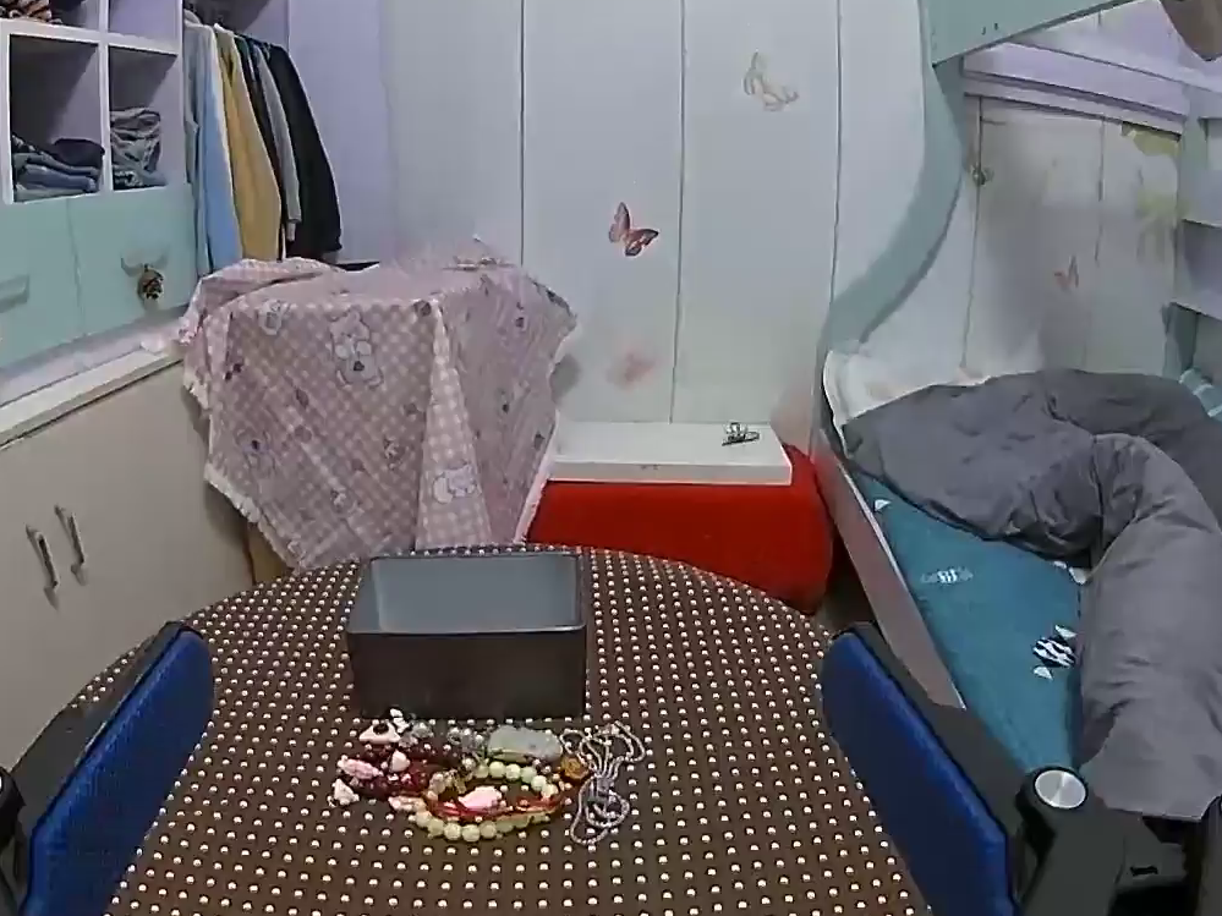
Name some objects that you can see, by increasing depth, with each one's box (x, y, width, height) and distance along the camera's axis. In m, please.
silver chain necklace: [564, 724, 86, 122]; 0.362 m
dark gray box: [347, 552, 240, 167]; 0.417 m
pink patterned cloth: [179, 256, 396, 311]; 1.249 m
hanging jacket: [185, 23, 58, 250]; 1.388 m
hanging jacket: [213, 29, 70, 231]; 1.447 m
red storage stool: [527, 446, 306, 167]; 1.615 m
hanging jacket: [265, 45, 76, 215]; 1.708 m
white flat box: [549, 421, 242, 65]; 1.760 m

